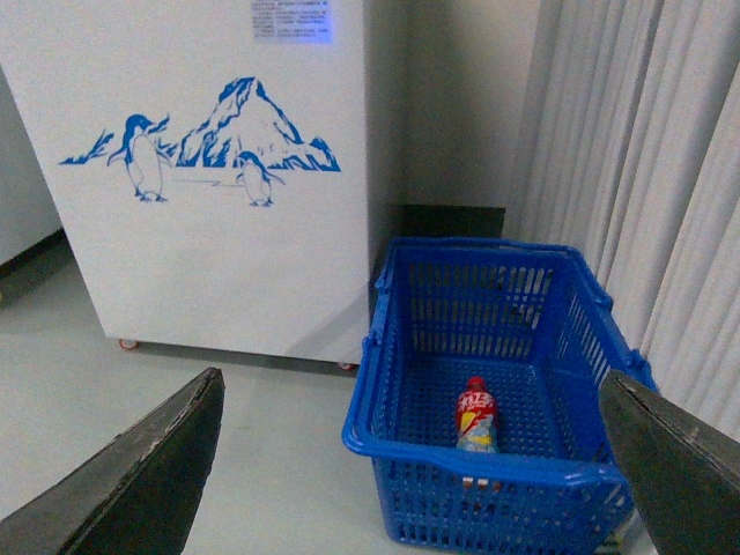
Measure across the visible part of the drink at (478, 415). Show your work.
Actual size ~ 5.9 cm
Endpoints: (456, 415), (495, 415)
Size in the image = 495 - 456 = 39 px
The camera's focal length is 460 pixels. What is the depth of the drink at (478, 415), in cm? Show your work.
Distance from the camera = focal length * actual size / size in the image = 460 * 5.9 / 39 = 69.6 cm
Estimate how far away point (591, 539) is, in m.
0.512
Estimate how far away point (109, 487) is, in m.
0.066
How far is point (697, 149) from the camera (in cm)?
44.0
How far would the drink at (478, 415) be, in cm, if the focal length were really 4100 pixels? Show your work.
Distance from the camera = focal length * actual size / size in the image = 4100 * 5.9 / 39 = 620.3 cm
